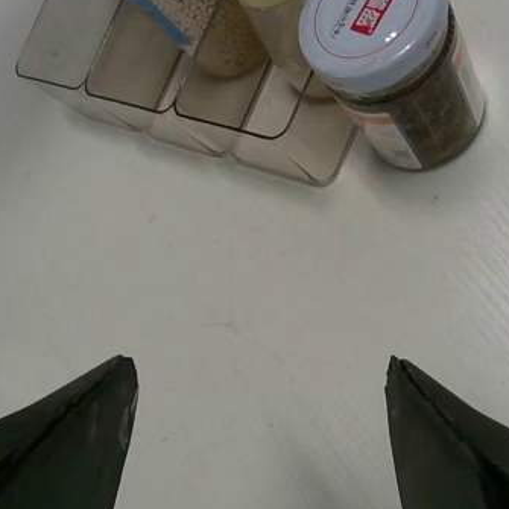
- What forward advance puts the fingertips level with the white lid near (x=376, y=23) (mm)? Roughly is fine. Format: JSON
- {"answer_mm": 152}
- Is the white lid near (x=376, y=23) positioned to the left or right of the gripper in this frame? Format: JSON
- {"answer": "right"}
